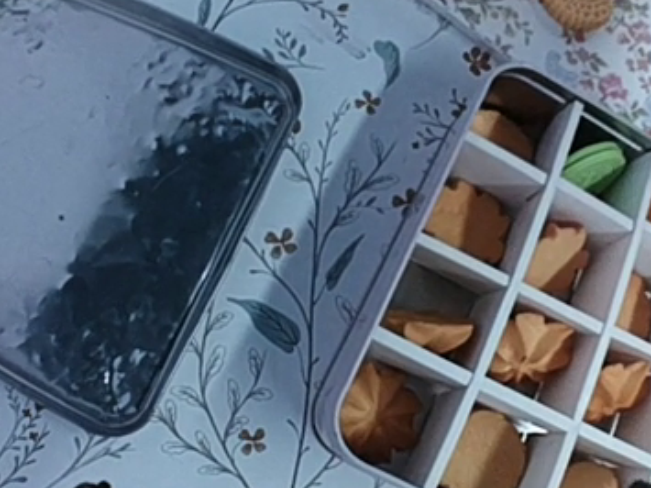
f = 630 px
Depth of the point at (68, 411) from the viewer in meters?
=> 0.243
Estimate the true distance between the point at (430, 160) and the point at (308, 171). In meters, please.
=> 0.059
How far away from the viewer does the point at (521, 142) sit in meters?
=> 0.289
